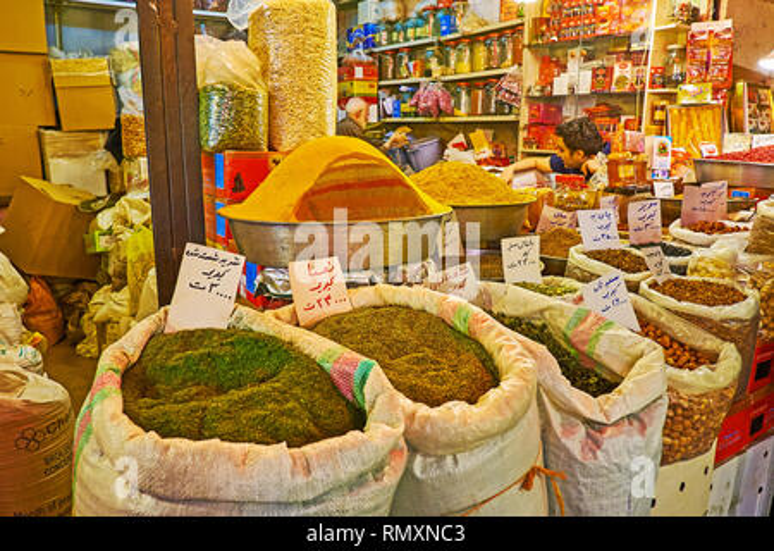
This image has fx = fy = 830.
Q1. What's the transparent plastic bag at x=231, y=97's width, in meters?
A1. ~0.21 m.

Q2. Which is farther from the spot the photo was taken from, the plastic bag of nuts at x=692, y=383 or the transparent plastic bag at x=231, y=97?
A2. The transparent plastic bag.

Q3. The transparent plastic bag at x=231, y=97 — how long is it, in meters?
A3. ~0.34 m.

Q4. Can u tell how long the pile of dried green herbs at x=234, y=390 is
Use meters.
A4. ~0.45 m.

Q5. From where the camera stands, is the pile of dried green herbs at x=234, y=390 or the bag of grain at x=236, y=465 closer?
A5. The bag of grain.

